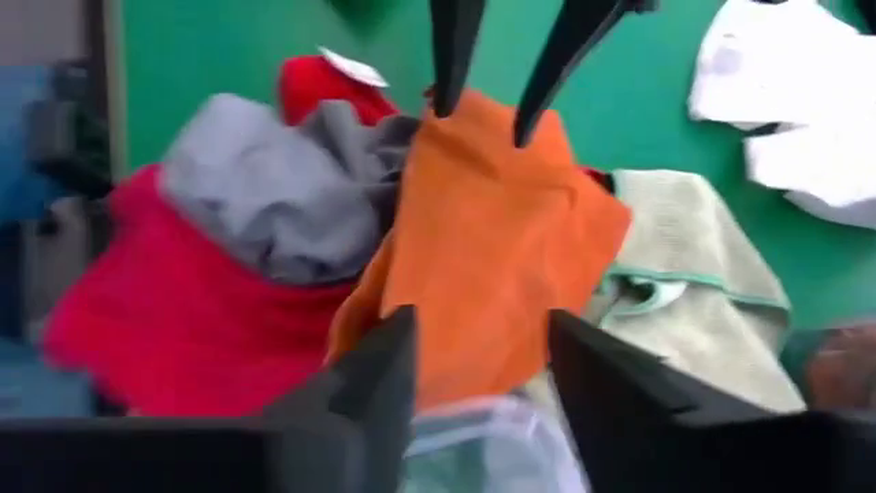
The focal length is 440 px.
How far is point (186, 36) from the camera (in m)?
0.36
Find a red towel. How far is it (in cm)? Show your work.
Position in the image: (315, 82)
Opposite edges: (279, 91), (379, 91)
Apparent size = 379 - 279 = 100 px
True size ≈ 7.6 cm
Depth = focal length · true size / apparent size = 440 · 7.6 / 100 = 33.4 cm
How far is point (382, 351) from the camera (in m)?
0.08
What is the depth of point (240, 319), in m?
0.27
